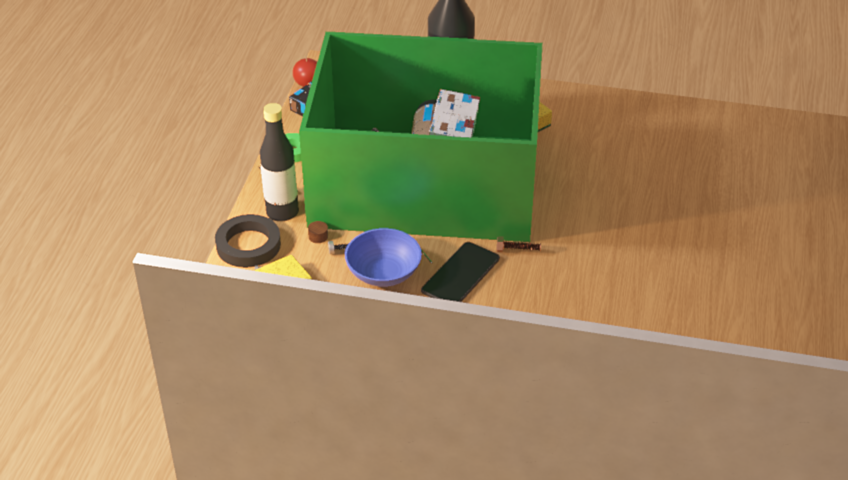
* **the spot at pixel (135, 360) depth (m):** 3.1
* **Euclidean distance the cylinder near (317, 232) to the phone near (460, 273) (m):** 0.3
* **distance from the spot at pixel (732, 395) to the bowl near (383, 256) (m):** 0.7
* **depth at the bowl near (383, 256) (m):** 2.4
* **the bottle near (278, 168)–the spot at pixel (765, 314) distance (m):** 0.9
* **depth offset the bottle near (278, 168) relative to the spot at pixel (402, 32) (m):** -1.7
